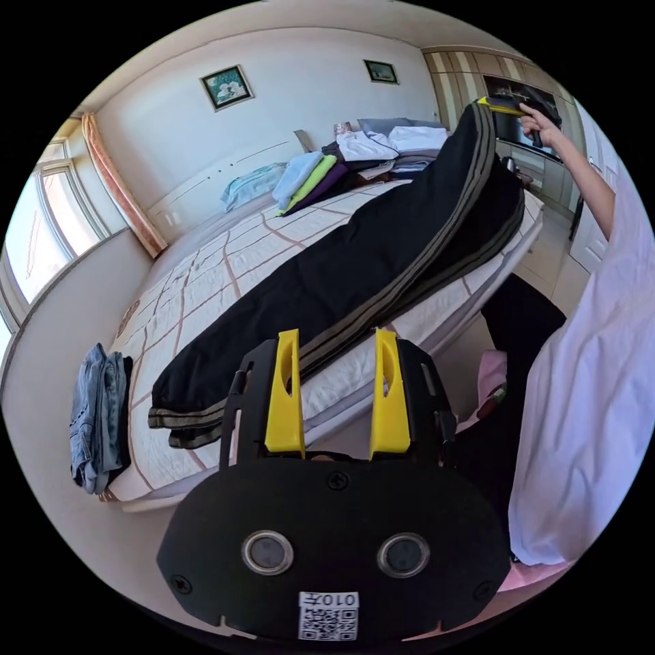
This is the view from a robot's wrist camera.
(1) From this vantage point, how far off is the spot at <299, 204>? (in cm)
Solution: 78.5
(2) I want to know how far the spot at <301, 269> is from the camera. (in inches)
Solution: 16.9
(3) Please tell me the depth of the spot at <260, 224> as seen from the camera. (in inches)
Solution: 33.3
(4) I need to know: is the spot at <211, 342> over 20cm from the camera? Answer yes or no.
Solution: yes
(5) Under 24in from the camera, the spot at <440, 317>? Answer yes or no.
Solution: yes
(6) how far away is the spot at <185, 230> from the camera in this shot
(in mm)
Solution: 1871
